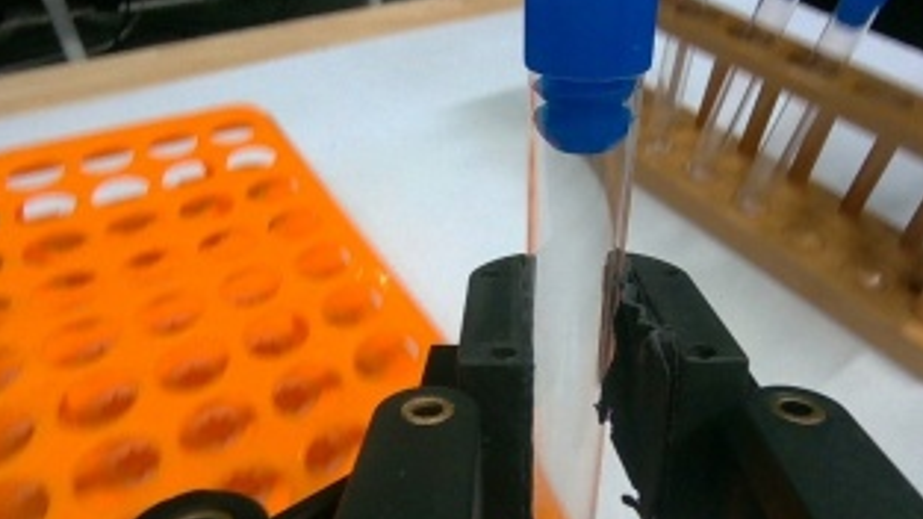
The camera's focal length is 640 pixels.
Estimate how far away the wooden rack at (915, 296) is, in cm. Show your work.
Real size ~ 8.9 cm
Edges: (799, 290), (891, 82)
Size in the image = sqrt((891 - 799)**2 + (290 - 82)**2) = 227 px
Depth = focal length * real size / size in the image = 640 * 8.9 / 227 = 25.1 cm
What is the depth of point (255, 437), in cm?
15.4
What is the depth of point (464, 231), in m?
0.296
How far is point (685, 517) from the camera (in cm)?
8.2
